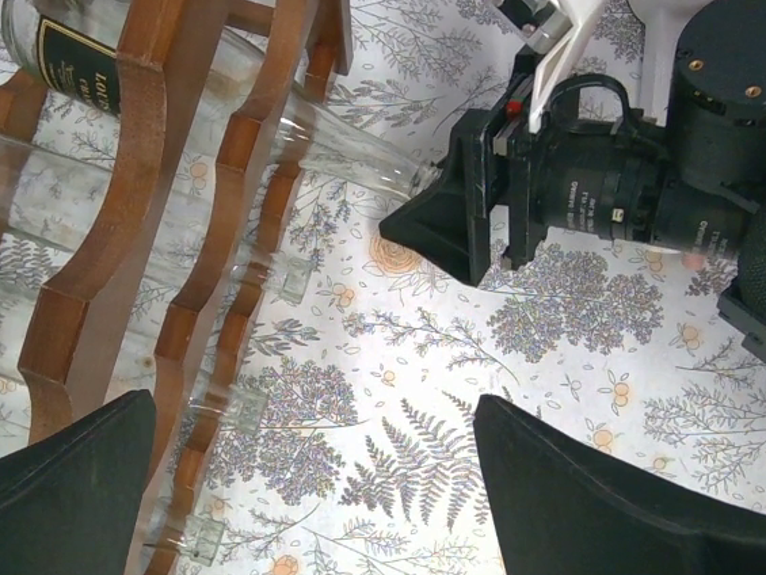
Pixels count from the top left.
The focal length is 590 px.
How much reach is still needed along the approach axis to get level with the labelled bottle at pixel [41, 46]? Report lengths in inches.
10.4 inches or so.

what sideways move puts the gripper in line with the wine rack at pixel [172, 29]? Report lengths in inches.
1.7 inches left, roughly.

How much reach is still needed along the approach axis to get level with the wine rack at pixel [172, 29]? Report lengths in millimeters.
The wine rack at pixel [172, 29]: 96 millimeters.

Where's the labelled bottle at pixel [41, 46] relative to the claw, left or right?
I'd say left.

